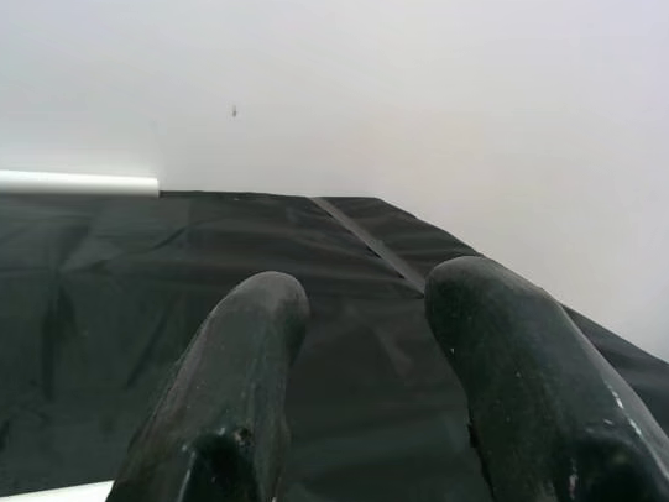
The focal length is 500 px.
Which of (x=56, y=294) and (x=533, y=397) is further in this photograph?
(x=56, y=294)

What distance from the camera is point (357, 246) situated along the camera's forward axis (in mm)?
480

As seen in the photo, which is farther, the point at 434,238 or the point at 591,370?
the point at 434,238

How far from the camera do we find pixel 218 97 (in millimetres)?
566

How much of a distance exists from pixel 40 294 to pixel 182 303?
85 millimetres

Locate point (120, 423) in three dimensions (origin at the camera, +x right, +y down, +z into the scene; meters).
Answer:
(-0.084, 0.068, 0.197)

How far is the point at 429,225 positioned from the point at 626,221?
42.8 cm

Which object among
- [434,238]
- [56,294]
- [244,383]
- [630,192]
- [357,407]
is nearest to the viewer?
[244,383]

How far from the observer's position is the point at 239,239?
0.460 m

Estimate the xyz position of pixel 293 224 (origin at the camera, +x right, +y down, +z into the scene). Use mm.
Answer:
(-44, -29, 533)

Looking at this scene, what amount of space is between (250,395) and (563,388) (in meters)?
0.038

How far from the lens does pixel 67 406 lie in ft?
0.667

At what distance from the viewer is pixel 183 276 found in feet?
1.158

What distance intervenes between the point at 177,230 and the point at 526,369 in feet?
1.409

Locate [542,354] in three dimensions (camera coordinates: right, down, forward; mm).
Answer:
(27, 13, 66)

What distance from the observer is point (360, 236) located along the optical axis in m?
0.517

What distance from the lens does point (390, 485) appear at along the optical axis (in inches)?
7.05

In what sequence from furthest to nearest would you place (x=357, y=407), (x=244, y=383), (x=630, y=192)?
(x=630, y=192) > (x=357, y=407) > (x=244, y=383)

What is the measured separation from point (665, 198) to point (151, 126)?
803 millimetres

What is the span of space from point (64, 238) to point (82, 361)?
0.721 feet

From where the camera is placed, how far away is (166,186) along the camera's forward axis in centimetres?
57.9

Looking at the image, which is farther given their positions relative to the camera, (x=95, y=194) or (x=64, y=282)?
(x=95, y=194)

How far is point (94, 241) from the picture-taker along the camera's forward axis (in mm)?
414
